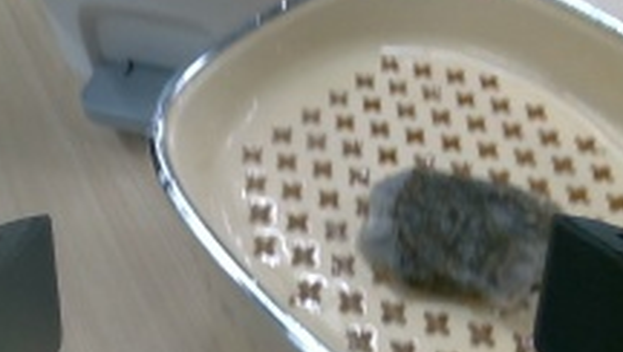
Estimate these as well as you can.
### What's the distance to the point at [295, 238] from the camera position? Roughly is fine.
About 0.18 meters.

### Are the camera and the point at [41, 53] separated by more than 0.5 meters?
no

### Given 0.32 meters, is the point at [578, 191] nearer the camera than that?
yes

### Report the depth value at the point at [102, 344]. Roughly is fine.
I'd say 0.26 meters.

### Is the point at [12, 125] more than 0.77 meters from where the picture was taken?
no

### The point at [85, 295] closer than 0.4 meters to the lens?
yes

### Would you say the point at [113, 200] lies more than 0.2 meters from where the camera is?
yes

